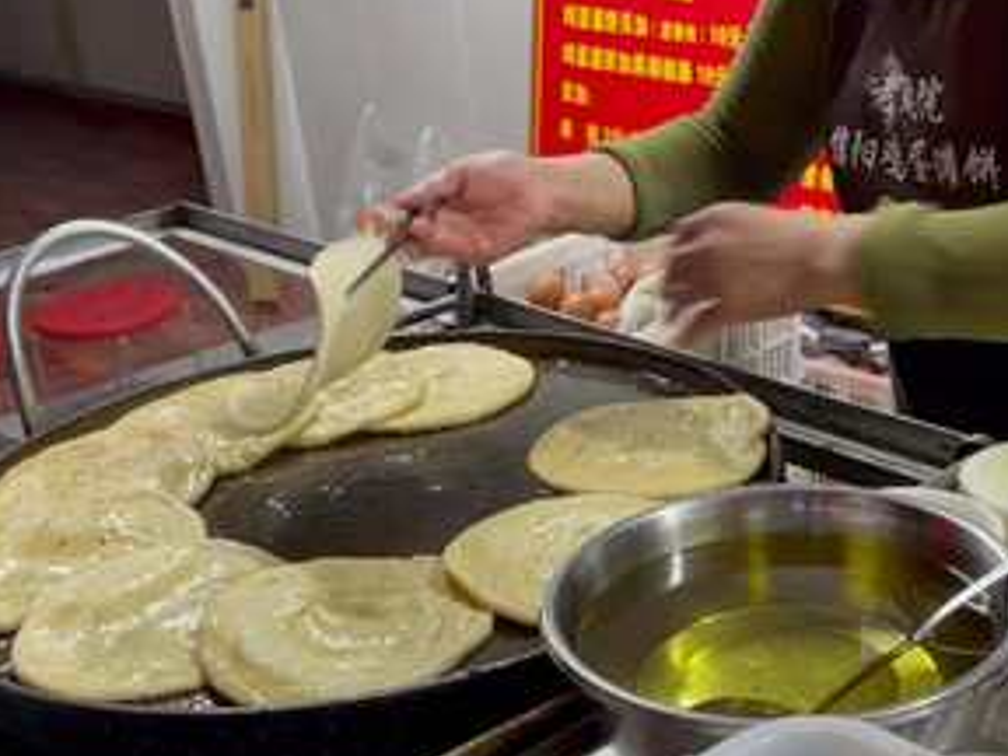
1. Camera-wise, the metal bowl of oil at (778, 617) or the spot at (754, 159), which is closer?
The metal bowl of oil at (778, 617) is nearer.
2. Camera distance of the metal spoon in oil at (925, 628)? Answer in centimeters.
That's 116.6 cm.
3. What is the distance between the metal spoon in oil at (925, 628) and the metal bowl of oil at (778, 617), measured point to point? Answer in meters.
Around 0.101 m.
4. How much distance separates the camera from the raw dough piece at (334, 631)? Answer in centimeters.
133.2 cm or so.
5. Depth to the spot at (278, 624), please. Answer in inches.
About 52.5 in.
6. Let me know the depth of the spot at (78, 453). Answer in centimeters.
It's 158.5 cm away.
